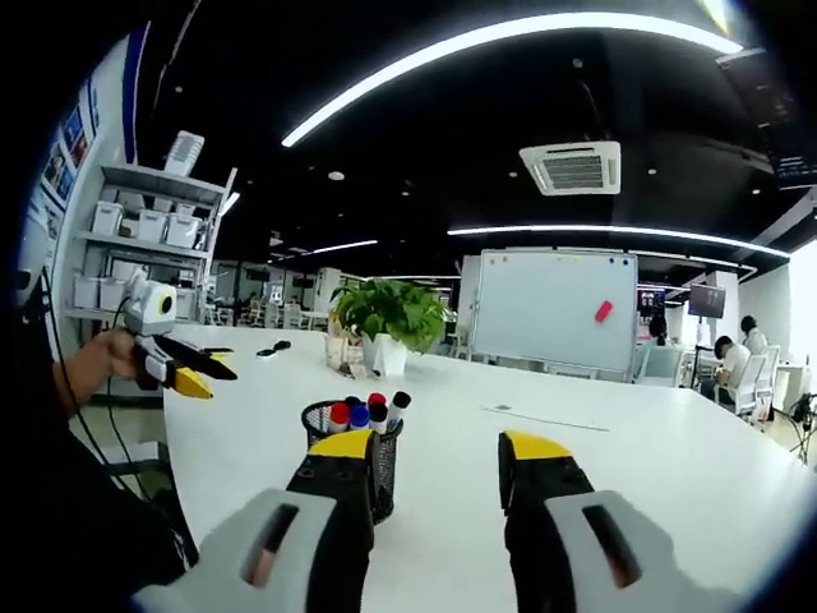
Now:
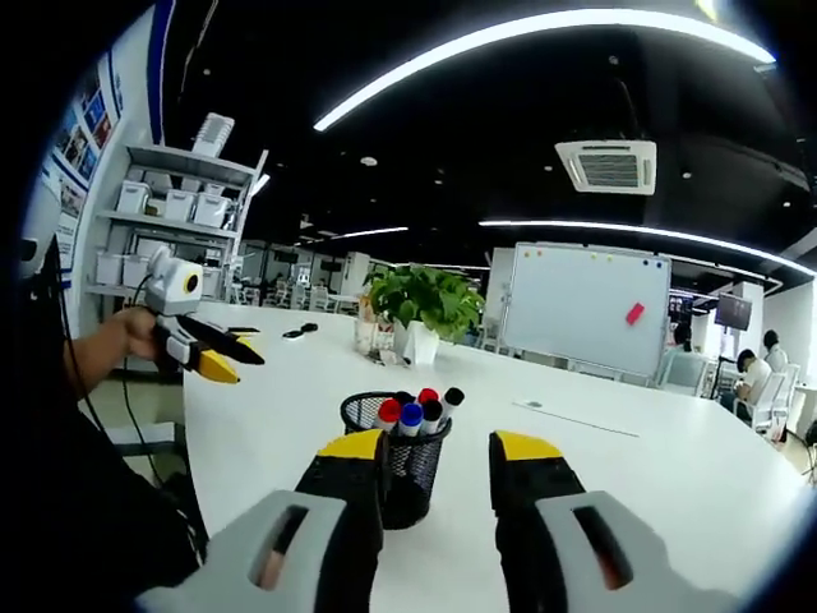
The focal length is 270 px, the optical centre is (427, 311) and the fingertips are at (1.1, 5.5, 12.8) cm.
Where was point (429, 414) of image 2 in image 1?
[376, 416]
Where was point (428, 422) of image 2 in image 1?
[376, 423]
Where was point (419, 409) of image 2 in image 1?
[366, 411]
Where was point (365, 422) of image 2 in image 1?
[325, 426]
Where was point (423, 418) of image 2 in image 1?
[370, 419]
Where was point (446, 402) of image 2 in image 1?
[393, 405]
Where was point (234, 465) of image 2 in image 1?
[214, 474]
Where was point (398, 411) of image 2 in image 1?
[348, 414]
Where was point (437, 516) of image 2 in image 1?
[400, 516]
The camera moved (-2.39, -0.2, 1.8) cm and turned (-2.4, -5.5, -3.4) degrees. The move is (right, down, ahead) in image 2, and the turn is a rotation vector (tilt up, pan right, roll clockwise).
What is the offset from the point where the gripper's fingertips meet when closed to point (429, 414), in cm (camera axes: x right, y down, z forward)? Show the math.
Same point in image 1: (376, 416)
Lens distortion: too large to triangulate
Depth: about 16.8 cm
Right of the camera: about 0.1 cm
Down from the camera: about 6.8 cm
Offset = (right, down, depth) - fingertips = (0.1, 6.8, 16.8) - (1.1, 5.5, 12.8) = (-1.0, 1.3, 4.0) cm
Would closing now pinch that exact spot? no
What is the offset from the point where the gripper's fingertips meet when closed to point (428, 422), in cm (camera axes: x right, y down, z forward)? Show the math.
Same point in image 1: (376, 423)
Lens distortion: too large to triangulate
Depth: about 16.8 cm
Right of the camera: about 0.0 cm
Down from the camera: about 7.3 cm
Offset = (right, down, depth) - fingertips = (0.0, 7.3, 16.8) - (1.1, 5.5, 12.8) = (-1.1, 1.8, 4.0) cm
Would closing now pinch that exact spot? no
